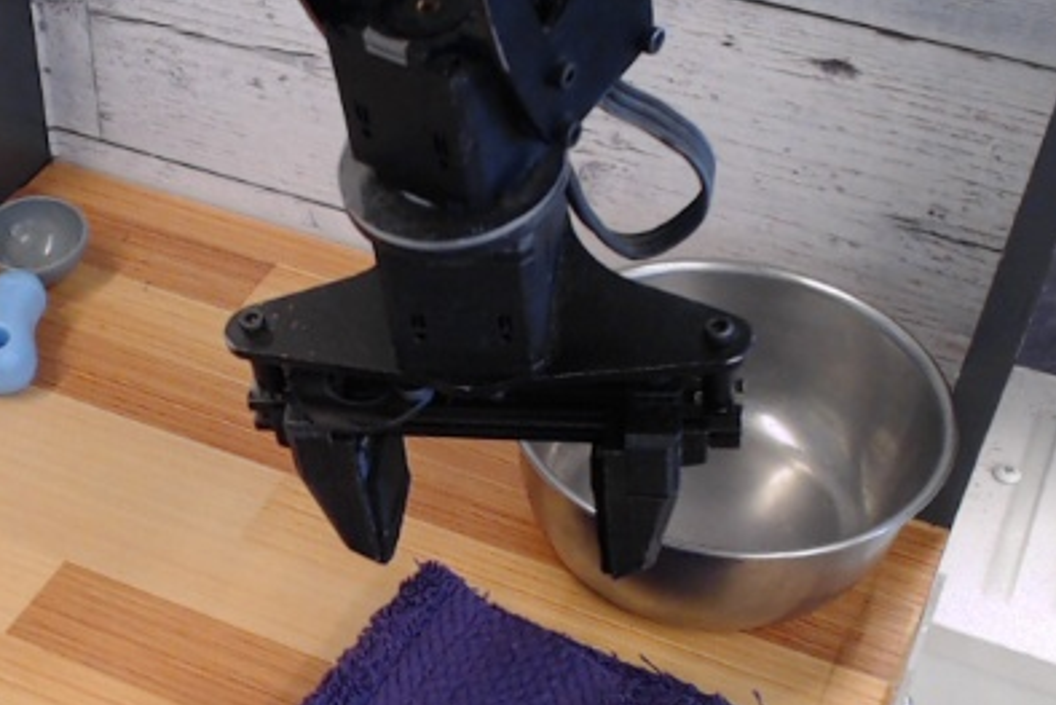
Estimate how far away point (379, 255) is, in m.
0.289
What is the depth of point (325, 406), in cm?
33.1
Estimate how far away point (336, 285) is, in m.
0.331
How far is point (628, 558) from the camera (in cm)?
34.5
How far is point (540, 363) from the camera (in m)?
0.305
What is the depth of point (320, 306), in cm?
32.8
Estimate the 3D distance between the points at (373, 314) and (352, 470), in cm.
3.4
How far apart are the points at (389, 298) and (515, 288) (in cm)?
2.4
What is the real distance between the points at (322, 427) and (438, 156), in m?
0.080
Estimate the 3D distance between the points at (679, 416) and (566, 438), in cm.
2.6
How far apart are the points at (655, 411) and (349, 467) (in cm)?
6.4
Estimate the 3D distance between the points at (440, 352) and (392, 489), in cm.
6.5
